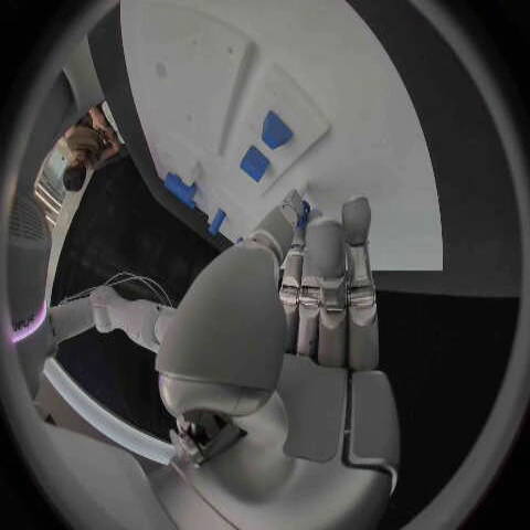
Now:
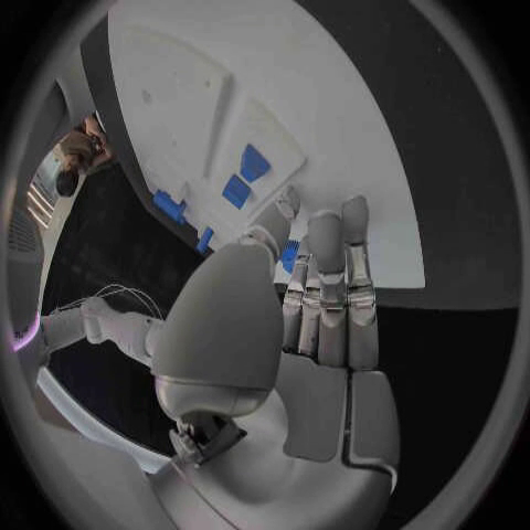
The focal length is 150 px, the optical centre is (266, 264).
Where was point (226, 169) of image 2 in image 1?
[244, 140]
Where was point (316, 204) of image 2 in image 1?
[337, 178]
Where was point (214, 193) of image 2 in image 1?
[229, 170]
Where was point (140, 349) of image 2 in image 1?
[150, 337]
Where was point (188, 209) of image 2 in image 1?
[199, 191]
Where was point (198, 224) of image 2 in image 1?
[209, 207]
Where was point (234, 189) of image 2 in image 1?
[252, 161]
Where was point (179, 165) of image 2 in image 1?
[192, 142]
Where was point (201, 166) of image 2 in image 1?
[216, 140]
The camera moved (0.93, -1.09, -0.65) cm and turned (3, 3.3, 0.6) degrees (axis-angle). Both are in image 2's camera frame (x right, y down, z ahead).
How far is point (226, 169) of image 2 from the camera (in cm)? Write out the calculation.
In image 1: (244, 140)
Lens distortion: too large to triangulate
Estimated depth ≈ 12.5 cm
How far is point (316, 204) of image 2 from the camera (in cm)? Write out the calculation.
In image 1: (337, 178)
Lens distortion: too large to triangulate
Estimated depth ≈ 12.2 cm
